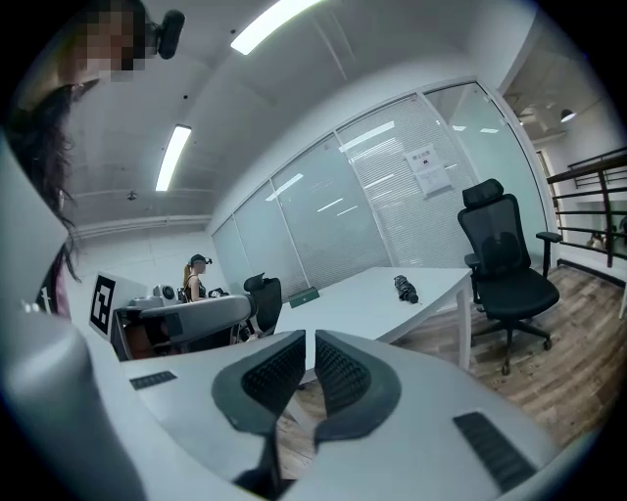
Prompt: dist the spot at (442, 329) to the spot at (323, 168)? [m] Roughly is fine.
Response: That's roughly 2.0 meters.

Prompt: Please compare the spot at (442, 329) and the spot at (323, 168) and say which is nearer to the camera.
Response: Should be the spot at (442, 329).

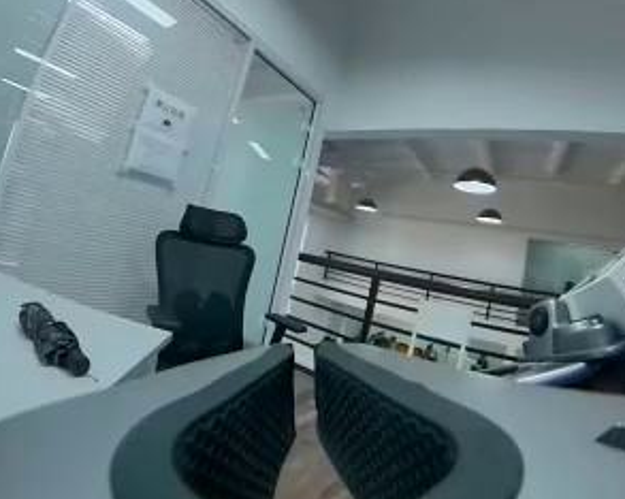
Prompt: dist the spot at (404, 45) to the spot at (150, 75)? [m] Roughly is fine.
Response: That's roughly 2.1 meters.

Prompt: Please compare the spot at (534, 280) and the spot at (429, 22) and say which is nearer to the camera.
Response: Should be the spot at (429, 22).

